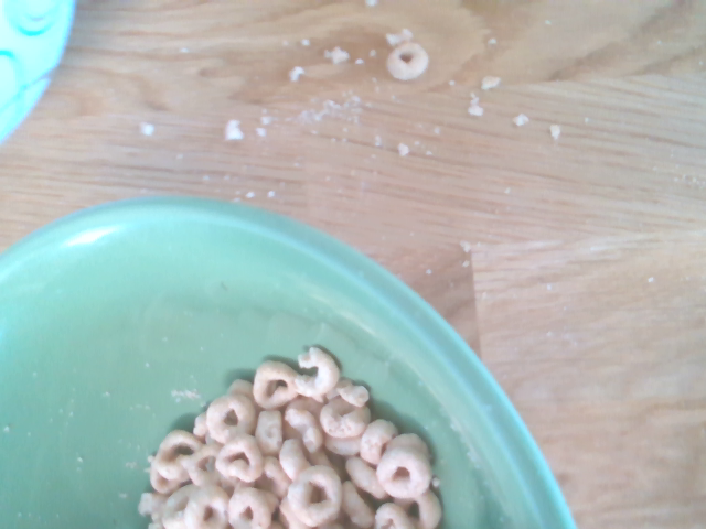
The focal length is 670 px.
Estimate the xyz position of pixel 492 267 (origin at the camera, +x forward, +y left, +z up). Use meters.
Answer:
(0.211, -0.044, -0.003)

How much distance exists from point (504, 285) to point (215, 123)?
0.348 feet

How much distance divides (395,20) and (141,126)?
89 mm

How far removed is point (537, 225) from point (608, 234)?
0.072 ft

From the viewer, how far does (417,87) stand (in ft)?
0.712

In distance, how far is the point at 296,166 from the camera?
0.215 meters

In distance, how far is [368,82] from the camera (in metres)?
0.218

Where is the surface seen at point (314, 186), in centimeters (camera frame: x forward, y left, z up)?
(21.4, 1.3, 2.3)

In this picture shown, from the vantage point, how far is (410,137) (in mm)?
215

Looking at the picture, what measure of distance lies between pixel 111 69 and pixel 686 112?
18.5 centimetres

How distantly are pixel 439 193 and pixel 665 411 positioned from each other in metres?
0.096

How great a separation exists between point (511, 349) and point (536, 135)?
6.9 cm

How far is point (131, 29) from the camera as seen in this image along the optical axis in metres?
0.220

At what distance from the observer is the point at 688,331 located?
20.8 cm

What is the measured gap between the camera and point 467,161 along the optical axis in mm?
214

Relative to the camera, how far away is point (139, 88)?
0.218 metres

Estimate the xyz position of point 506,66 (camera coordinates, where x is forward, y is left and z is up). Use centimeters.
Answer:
(21.7, -4.9, 6.2)

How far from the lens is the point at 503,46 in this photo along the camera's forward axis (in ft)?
0.716
